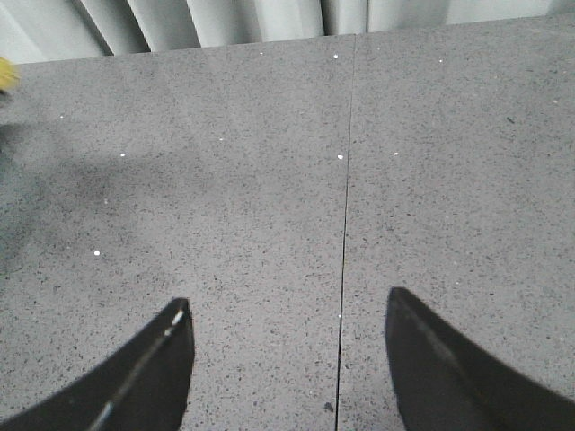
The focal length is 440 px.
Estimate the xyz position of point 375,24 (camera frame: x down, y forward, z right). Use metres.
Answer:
(-0.246, 0.608, 0.125)

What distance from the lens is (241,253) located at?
16.73 inches

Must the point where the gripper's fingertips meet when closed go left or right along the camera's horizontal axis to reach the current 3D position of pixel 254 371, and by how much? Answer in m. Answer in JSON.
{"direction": "left", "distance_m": 0.027}

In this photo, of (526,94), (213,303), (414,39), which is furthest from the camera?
(414,39)

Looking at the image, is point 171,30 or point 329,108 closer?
point 329,108

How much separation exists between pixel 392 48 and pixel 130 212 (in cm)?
38.6

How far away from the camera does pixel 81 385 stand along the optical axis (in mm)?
74

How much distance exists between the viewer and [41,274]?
0.453 m

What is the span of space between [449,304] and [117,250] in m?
0.321

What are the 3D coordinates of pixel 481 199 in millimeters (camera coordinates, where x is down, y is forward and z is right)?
(-5, 414, 183)

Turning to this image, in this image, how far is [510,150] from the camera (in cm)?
44.2

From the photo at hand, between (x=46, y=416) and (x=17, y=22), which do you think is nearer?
(x=46, y=416)

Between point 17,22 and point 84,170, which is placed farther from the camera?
point 17,22

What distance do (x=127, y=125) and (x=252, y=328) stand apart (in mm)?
342

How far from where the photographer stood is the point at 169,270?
0.428m

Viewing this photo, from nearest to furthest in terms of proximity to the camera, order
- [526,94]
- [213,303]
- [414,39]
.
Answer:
[213,303] < [526,94] < [414,39]

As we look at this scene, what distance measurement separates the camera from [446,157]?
1.484 feet

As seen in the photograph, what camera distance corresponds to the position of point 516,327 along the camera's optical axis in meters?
0.339

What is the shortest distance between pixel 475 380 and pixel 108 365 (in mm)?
63

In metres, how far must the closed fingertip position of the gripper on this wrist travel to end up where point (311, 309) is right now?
0.268

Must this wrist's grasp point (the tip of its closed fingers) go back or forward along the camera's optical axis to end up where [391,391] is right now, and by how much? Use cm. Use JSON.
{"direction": "forward", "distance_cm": 21.1}

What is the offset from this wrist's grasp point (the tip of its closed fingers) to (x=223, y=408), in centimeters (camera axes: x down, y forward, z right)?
(12.4, 22.5, -5.0)

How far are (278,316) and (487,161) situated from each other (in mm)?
256

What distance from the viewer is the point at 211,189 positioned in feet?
1.585

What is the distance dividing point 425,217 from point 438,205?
1.9 centimetres

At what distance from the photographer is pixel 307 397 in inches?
13.19

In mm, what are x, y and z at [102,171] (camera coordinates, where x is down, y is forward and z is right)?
(-41, 534, -218)
